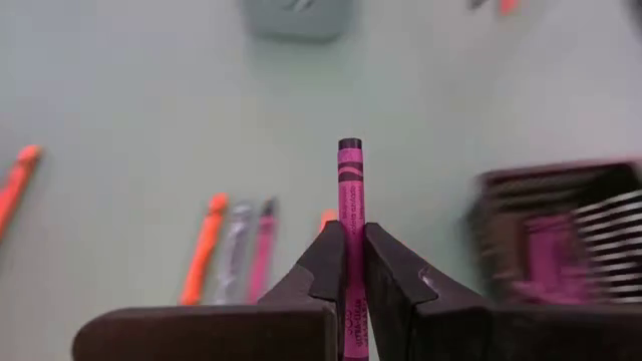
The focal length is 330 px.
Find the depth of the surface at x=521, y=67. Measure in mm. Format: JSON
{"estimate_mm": 278}

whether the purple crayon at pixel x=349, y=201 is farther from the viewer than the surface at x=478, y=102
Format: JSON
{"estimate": false}

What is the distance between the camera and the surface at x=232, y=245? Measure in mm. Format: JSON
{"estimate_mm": 201}

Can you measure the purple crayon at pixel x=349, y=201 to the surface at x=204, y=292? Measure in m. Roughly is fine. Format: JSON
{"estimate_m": 0.13}

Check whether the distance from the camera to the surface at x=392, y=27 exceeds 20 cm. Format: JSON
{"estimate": true}

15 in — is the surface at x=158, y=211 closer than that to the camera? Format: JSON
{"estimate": true}

